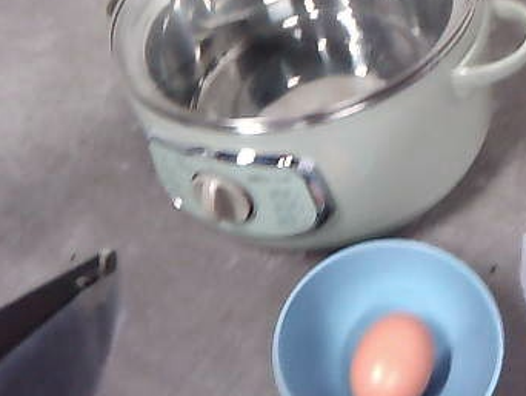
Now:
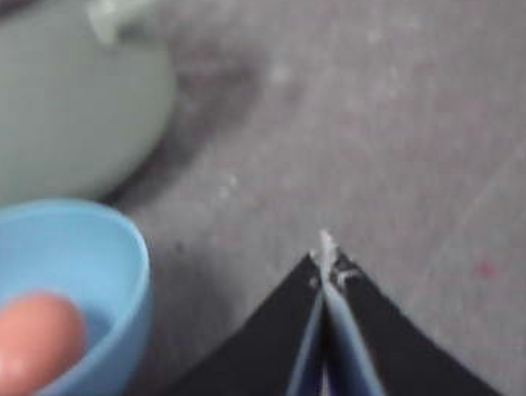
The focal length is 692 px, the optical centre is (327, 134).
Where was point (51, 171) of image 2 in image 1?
[402, 198]
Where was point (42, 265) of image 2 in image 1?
[395, 280]
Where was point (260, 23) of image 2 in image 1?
out of view
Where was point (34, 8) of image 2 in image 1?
[416, 81]
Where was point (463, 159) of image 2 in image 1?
out of view
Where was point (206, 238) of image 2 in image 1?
[517, 263]
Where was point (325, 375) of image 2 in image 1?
on the gripper
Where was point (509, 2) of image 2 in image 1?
out of view
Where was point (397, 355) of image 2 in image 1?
on the gripper
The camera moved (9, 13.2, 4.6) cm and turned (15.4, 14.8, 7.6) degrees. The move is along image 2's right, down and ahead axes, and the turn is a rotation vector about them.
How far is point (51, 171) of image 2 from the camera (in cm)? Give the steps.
In image 1: (402, 198)
Lens distortion: small
Without the rotation = (402, 198) rotated by (-15.4, -14.8, -7.6) degrees = (242, 397)
Shift in y = 397 − 171 = 226 px
Pixels from centre = 397 − 134 = 263 px
Depth = (focal length × move down − pixels from centre × move ahead) / shift = (692 × 13.2 − 263 × 4.6) / 226 = (9134.4 − 1209.8) / 226 = 7924.6 / 226 = 35.1 cm
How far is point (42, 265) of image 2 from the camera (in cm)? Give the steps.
In image 1: (395, 280)
Lens distortion: small
Without the rotation = (395, 280) rotated by (-15.4, -14.8, -7.6) degrees = (247, 494)
Shift in y = 494 − 265 = 229 px
Pixels from centre = 494 − 134 = 360 px
Depth = (focal length × move down − pixels from centre × move ahead) / shift = (692 × 13.2 − 360 × 4.6) / 229 = (9134.4 − 1656) / 229 = 7478.4 / 229 = 32.7 cm
